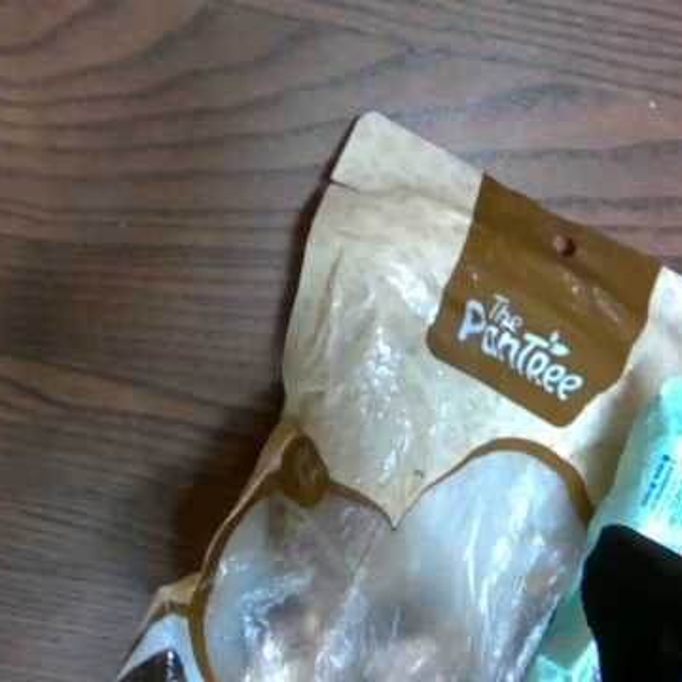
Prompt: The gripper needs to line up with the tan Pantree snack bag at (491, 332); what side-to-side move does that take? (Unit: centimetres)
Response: Right by 7.0 centimeters.

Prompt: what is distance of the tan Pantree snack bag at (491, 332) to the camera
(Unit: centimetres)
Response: About 18.2 centimeters.

